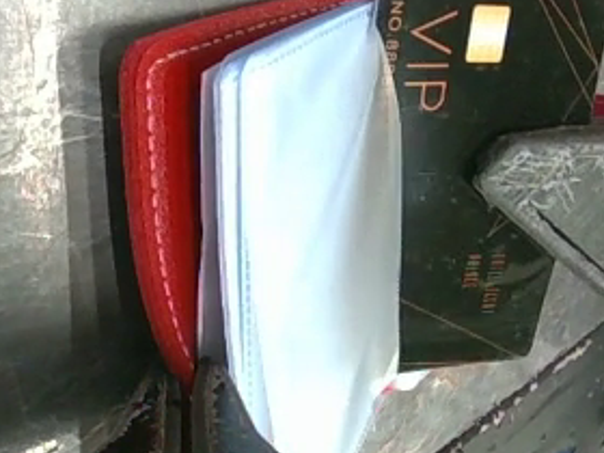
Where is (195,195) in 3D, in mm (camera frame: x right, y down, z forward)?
(-17, -5, 133)

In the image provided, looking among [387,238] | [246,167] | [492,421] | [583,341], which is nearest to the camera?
[246,167]

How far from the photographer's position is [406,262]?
189mm

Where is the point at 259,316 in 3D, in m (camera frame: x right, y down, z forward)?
(-0.007, 0.015, 0.146)

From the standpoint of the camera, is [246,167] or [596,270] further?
[596,270]

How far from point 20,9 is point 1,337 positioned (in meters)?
0.046

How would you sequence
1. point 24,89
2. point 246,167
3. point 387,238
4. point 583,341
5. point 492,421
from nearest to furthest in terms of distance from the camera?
point 24,89, point 246,167, point 387,238, point 492,421, point 583,341

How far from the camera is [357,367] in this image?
183 mm

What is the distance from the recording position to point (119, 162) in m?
0.127

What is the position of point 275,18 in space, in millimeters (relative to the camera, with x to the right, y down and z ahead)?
(-5, -34, 142)

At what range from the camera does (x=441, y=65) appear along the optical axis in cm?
17.3

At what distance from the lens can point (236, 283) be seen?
13.8 centimetres

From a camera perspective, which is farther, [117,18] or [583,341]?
[583,341]

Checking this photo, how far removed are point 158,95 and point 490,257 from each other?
0.330 feet

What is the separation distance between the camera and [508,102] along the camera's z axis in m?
0.182

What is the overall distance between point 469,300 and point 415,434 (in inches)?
3.03

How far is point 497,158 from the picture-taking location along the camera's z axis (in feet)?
0.591

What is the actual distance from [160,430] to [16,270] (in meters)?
0.032

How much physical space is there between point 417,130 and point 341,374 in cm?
5.2

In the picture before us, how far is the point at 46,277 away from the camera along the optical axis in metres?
0.122

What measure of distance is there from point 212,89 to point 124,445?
0.176ft

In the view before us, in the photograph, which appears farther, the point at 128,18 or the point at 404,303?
the point at 404,303

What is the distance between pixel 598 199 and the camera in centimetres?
18.7
